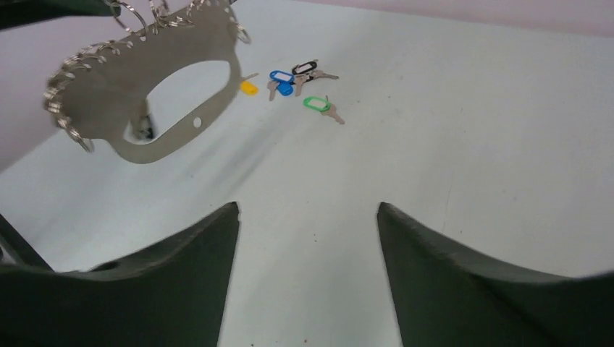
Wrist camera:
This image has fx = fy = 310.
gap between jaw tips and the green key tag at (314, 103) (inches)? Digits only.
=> 14.6
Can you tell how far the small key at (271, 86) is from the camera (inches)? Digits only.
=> 21.4
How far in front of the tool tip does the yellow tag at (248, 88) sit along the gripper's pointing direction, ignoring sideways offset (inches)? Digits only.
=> 15.1
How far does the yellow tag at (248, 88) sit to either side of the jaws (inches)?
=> 4.2 to the left
